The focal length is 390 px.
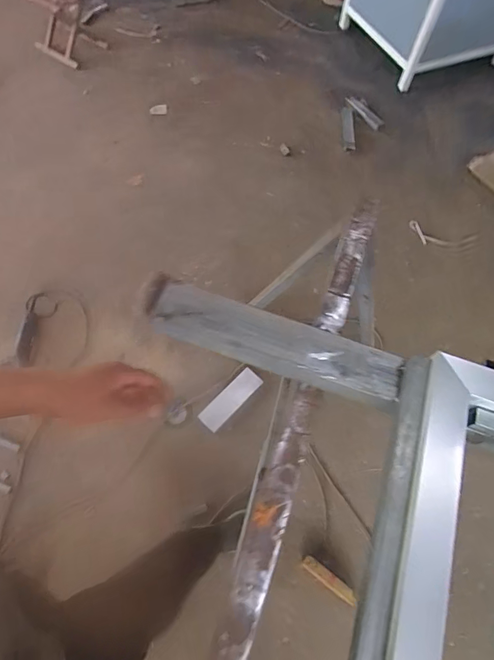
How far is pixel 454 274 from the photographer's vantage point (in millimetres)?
1988

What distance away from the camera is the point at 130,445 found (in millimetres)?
1363

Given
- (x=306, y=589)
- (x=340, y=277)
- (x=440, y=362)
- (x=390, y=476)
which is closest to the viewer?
(x=390, y=476)

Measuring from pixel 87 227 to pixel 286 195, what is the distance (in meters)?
1.006

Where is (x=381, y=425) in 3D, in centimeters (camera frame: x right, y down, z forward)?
(46.1, 32.8, 135.7)

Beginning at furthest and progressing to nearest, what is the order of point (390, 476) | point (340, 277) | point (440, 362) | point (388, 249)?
point (388, 249) → point (340, 277) → point (440, 362) → point (390, 476)

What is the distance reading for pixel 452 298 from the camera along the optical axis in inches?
79.16

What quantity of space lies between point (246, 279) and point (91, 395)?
1.366 meters

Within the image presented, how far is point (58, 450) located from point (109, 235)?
1008 millimetres

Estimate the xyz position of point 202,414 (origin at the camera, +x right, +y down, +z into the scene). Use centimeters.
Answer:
(-15.8, 30.2, 140.3)

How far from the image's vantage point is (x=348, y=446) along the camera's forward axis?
1.392 meters

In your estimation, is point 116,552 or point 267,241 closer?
point 116,552

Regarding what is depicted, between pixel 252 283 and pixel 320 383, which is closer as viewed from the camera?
pixel 320 383

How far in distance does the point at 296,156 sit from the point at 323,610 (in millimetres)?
2057

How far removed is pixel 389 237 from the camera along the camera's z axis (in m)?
2.002

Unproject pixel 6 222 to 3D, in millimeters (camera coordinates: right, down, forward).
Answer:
(-1151, -516, 1891)

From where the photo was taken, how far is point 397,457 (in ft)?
1.760

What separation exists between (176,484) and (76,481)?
333mm

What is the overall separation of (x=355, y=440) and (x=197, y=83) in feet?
7.664

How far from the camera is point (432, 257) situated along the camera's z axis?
1997 millimetres

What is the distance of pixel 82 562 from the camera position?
1161mm

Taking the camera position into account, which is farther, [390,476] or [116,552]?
[116,552]

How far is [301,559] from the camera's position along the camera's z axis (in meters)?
1.210
